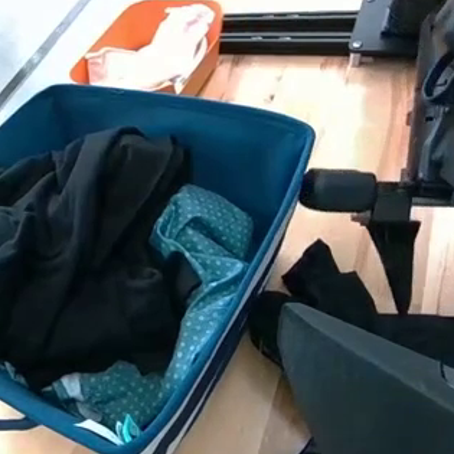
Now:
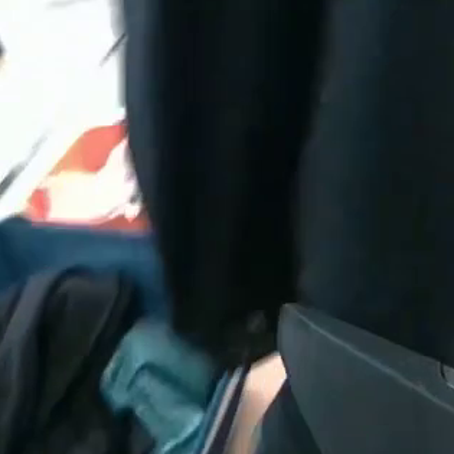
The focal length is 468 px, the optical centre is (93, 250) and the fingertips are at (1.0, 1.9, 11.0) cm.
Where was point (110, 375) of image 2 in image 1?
[161, 224]
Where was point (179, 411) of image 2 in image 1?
[223, 259]
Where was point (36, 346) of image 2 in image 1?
[97, 194]
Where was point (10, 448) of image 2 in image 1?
[72, 279]
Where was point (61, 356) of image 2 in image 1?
[117, 207]
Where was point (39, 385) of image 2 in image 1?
[98, 228]
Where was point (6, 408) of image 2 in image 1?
[68, 246]
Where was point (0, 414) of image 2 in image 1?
[63, 251]
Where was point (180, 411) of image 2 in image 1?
[224, 259]
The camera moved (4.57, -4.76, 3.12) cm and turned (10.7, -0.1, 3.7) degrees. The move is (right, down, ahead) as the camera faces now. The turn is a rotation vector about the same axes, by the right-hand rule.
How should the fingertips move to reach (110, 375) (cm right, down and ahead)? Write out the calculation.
Match in image 1: (161, 224)
Lens distortion: small
Corrected for the turn = (161, 224) rotated by (-10.7, 0.1, -3.7) degrees = (163, 307)
Shift in y = 307 − 375 = -68 px
Pixels from centre = 307 − 250 = 57 px
Depth = (focal length × move down − pixels from centre × move ahead) / shift = (468 × (-4.76) − 57 × 3.12) / (-68) = (-2227.68 − 177.84) / (-68) = -2405.52 / (-68) = 35.4 cm
Right of the camera = (x − centre x) × depth / focal length = (110 − 93) × 35.4 / 468 = 1.3 cm
Down from the camera = (y − centre y) × depth / focal length = (375 − 250) × 35.4 / 468 = 9.5 cm
From the fingertips = (right, down, depth) − fingertips = (1.3, 9.5, 35.4) − (1.0, 1.9, 11.0) = (0.3, 7.6, 24.4) cm
Would the fingertips close on that exact spot? no
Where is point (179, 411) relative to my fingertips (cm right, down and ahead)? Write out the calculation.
Match in image 1: (223, 259)
Lens distortion: small
Corrected for the turn = (223, 259) rotated by (-10.7, 0.1, -3.7) degrees = (230, 339)
Shift in y = 339 − 411 = -72 px
Pixels from centre = 339 − 250 = 89 px
Depth = (focal length × move down − pixels from centre × move ahead) / shift = (468 × (-4.76) − 89 × 3.12) / (-72) = (-2227.68 − 277.68) / (-72) = -2505.36 / (-72) = 34.8 cm
Right of the camera = (x − centre x) × depth / focal length = (179 − 93) × 34.8 / 468 = 6.4 cm
Down from the camera = (y − centre y) × depth / focal length = (411 − 250) × 34.8 / 468 = 12.0 cm
From the fingertips = (right, down, depth) − fingertips = (6.4, 12.0, 34.8) − (1.0, 1.9, 11.0) = (5.4, 10.1, 23.8) cm
Would the fingertips close on that exact spot? no
